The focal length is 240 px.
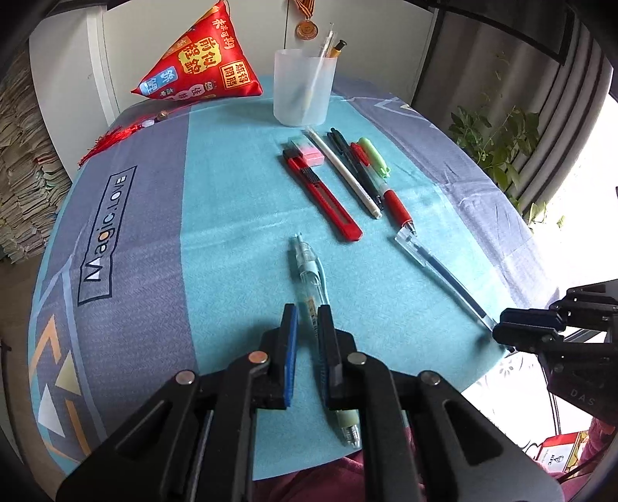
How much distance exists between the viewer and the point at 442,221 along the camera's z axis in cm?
19.9

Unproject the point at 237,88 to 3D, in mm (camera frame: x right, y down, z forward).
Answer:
(-117, -263, 302)

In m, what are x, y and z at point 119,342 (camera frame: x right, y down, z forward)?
(-0.123, 0.059, 0.107)

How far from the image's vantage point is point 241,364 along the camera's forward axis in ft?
0.24

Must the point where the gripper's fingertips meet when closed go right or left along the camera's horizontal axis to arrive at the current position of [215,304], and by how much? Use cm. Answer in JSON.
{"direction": "left", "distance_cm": 5.8}

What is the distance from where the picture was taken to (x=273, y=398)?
0.07 metres

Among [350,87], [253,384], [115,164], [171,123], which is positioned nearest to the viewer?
[253,384]

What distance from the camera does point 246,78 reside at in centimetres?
29.4

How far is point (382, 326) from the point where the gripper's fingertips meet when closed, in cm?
4.7

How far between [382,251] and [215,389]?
0.468ft

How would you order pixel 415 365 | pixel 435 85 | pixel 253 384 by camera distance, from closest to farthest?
1. pixel 253 384
2. pixel 415 365
3. pixel 435 85

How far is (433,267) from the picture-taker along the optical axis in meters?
0.17

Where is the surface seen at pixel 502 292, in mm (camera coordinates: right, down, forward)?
(175, 37, 161)

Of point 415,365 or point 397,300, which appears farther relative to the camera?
point 397,300

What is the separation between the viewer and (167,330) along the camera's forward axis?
0.393 feet

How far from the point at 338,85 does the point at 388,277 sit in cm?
43.1

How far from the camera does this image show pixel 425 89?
0.71m

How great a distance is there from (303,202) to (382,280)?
0.290ft

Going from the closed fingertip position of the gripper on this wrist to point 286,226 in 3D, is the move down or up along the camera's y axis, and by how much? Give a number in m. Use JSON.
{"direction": "up", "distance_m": 0.054}

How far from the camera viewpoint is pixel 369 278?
15.7 cm

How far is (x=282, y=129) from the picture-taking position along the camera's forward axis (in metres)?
0.26

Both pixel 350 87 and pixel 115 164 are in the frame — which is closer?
pixel 115 164

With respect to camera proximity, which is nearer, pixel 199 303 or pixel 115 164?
pixel 199 303

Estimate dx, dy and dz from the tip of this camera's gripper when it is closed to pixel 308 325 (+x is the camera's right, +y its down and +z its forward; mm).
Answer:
(-1, 8, 4)

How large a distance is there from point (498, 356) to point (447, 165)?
0.792 feet

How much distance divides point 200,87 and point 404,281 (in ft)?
1.24

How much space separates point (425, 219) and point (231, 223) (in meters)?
0.17
